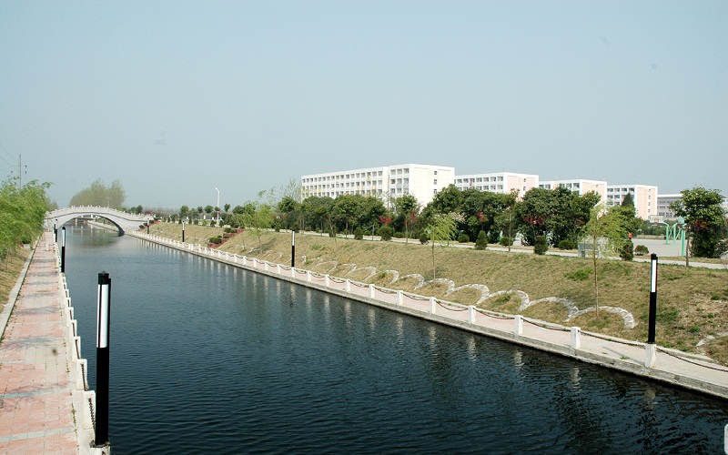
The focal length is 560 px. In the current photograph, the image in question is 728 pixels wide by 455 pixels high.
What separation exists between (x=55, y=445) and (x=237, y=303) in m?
20.9

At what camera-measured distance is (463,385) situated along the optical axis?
54.8ft

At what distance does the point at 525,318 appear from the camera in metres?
23.4

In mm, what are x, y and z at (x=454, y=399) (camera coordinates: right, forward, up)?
(2516, 15508, -4767)

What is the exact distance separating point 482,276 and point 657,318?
11.6m

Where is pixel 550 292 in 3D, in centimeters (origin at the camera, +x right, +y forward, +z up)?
(894, 2680, -312)

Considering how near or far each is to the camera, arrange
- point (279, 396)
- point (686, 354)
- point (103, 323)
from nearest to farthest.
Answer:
1. point (103, 323)
2. point (279, 396)
3. point (686, 354)

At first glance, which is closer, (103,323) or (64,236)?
(103,323)

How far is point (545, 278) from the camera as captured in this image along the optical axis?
92.7 feet

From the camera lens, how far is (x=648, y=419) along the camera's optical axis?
1406 centimetres

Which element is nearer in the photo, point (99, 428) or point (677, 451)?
point (99, 428)

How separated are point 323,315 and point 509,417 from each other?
48.7 feet

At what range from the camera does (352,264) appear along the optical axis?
43.6 m

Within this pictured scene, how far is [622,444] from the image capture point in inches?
499

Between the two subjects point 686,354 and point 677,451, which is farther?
point 686,354

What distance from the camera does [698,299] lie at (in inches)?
832

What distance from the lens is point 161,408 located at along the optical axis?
14.2m

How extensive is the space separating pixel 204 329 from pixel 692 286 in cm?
2012

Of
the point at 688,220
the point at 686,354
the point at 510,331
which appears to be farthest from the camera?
the point at 688,220

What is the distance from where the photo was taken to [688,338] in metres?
19.5

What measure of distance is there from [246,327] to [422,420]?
12.8m

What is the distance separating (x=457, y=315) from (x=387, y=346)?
567cm

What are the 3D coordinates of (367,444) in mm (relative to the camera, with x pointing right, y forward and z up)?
(71, 12367, -4810)
